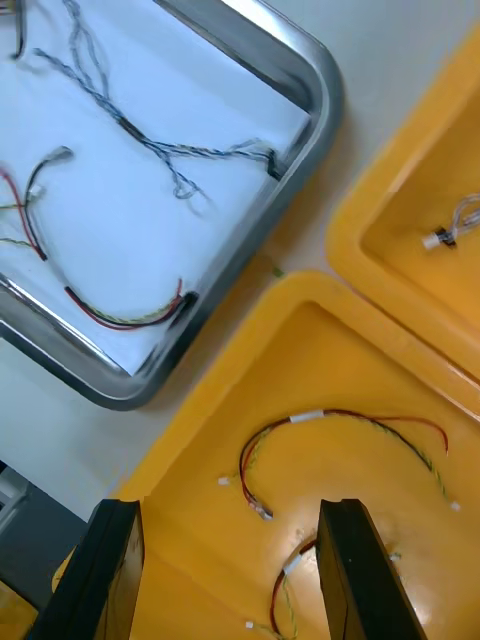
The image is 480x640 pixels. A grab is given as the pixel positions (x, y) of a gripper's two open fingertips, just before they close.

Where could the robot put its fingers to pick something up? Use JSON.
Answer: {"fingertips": [[437, 211], [437, 263]]}

